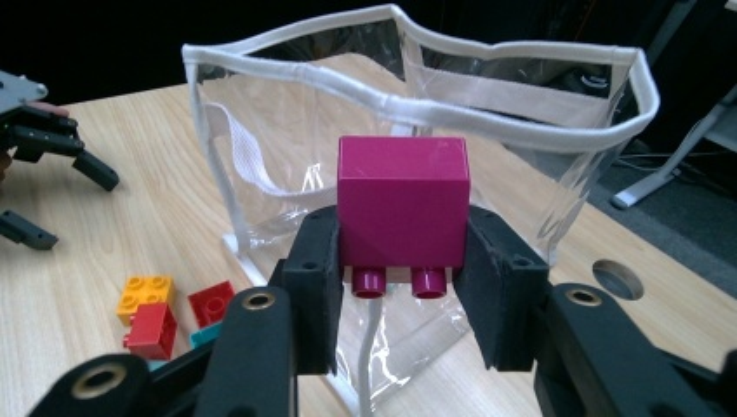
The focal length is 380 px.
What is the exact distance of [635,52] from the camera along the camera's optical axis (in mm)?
243

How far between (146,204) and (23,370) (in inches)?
6.46

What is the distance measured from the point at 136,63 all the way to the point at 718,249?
7.034ft

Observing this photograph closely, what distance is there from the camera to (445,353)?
29.4 cm

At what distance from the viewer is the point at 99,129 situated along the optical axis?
17.47 inches

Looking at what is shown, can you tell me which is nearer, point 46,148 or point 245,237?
point 245,237

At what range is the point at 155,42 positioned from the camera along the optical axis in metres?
1.221

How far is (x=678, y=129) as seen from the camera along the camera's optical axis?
166.3cm

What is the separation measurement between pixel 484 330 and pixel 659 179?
1.941 meters

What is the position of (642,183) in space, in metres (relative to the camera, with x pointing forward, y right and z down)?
(1.575, 1.152, -0.106)

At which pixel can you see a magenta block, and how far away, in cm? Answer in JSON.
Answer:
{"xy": [402, 202], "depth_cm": 9.3}

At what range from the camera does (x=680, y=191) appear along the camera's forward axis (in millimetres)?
1621

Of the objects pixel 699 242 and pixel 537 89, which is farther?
pixel 699 242

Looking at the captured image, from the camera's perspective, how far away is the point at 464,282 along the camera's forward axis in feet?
0.312

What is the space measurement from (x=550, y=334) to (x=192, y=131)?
481 millimetres

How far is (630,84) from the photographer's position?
24.0 centimetres

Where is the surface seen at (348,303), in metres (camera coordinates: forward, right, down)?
(0.316, -0.016, 0.079)

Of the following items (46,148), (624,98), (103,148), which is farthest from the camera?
(103,148)
